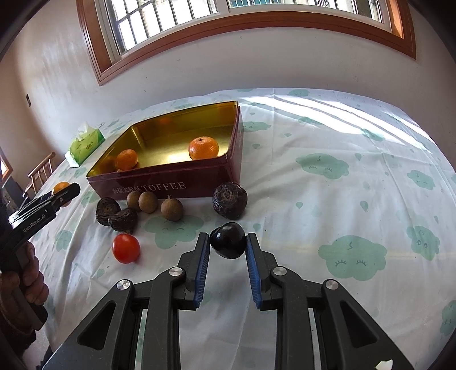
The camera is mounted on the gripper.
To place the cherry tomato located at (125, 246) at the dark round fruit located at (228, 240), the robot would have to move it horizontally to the right in the image.
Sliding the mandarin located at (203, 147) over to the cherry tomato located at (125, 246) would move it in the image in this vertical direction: down.
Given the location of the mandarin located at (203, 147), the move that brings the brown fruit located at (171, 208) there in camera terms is 25 mm right, 77 mm up and 52 mm forward.
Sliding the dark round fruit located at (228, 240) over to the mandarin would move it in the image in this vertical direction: up.
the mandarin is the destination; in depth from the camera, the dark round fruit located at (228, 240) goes farther
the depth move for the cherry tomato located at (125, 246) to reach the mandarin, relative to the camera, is farther
